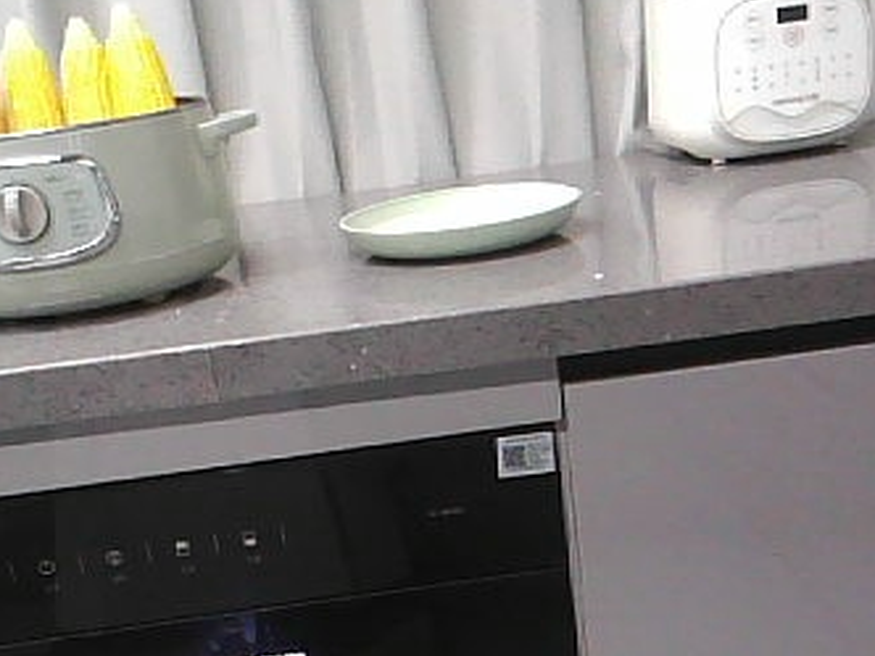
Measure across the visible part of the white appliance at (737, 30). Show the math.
Actual span ≈ 21.4 cm
Opposite edges: (647, 34), (871, 26)
Apparent span = sqrt((871 - 647)^2 + (34 - 26)^2) = 224 px
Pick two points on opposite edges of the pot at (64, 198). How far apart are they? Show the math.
Actual span ≈ 12.5 cm
Opposite edges: (55, 130), (80, 310)
Apparent span = sqrt((80 - 55)^2 + (310 - 130)^2) = 182 px
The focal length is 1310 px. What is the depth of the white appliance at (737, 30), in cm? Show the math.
Distance from the camera = focal length * actual span / apparent span = 1310 * 21.4 / 224 = 125.2 cm
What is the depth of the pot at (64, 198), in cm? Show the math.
Distance from the camera = focal length * actual span / apparent span = 1310 * 12.5 / 182 = 90.0 cm
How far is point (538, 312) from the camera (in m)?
0.854
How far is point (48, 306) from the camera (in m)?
0.945
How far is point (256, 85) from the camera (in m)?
1.424
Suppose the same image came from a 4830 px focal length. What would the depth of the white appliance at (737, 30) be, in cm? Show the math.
Distance from the camera = focal length * actual span / apparent span = 4830 * 21.4 / 224 = 461.4 cm
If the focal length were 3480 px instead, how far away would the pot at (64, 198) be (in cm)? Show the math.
Distance from the camera = focal length * actual span / apparent span = 3480 * 12.5 / 182 = 239.0 cm
